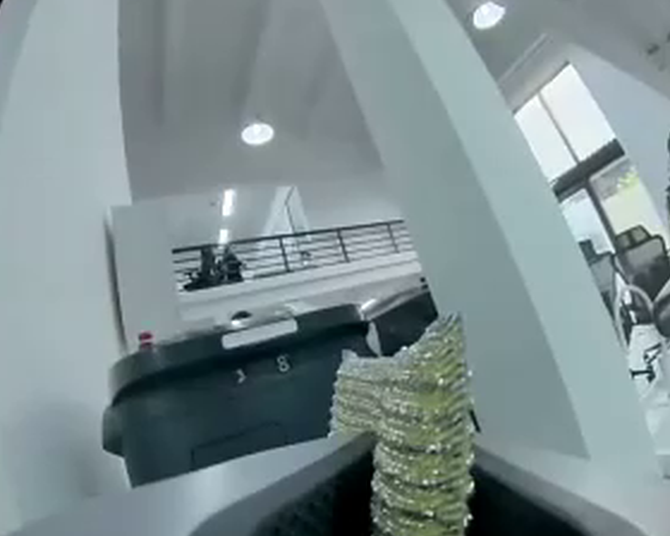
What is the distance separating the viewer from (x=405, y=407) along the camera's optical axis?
3.41 inches

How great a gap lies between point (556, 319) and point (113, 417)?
79.9 cm

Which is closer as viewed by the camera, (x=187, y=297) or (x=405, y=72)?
(x=405, y=72)

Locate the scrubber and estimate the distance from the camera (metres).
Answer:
(417,419), 0.084 metres

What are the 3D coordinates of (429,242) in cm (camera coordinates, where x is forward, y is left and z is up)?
(73.4, -19.5, 5.3)

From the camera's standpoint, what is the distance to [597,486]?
0.06 metres

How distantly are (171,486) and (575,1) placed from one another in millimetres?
2905

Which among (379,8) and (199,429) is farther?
(379,8)

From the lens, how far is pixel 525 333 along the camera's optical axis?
53.3 centimetres

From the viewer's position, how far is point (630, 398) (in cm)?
51.7

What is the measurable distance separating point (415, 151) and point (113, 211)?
1.63 meters

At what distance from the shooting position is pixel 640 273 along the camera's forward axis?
2462 mm

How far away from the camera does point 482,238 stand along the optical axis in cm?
59.0

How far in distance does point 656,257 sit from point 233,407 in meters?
3.45

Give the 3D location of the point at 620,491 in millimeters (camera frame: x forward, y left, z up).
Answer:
(52, -55, -46)

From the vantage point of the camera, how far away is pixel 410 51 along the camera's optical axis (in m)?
0.68

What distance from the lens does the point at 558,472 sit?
6.4 cm

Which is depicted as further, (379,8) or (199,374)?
(379,8)
